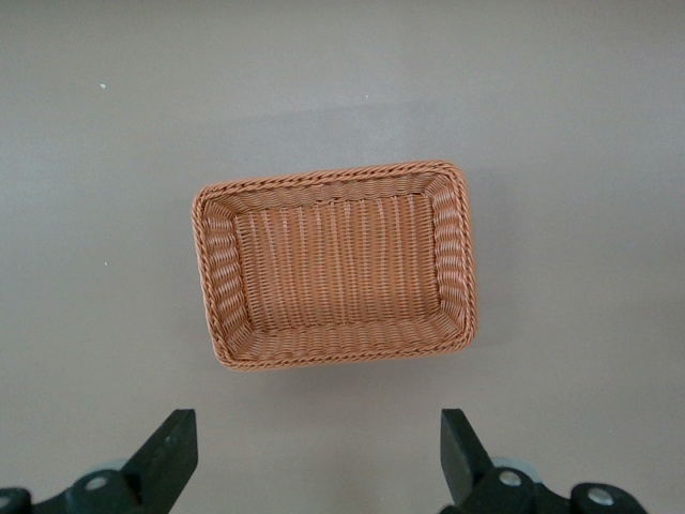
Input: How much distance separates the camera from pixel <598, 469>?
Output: about 0.616 m
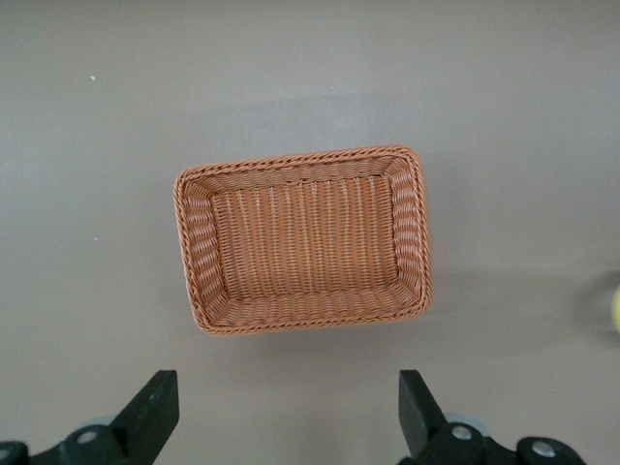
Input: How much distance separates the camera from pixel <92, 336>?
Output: about 0.610 m
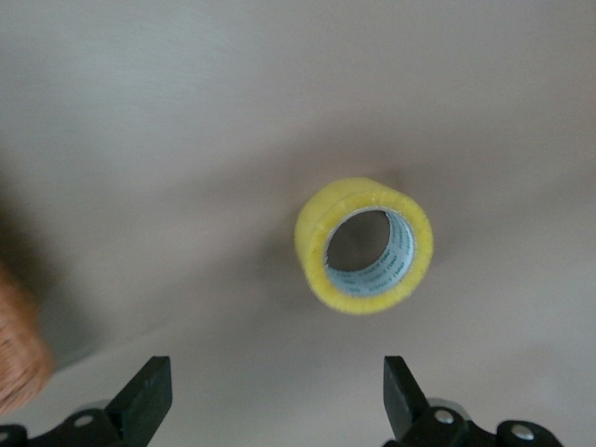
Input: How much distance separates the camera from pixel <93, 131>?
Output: about 0.264 m
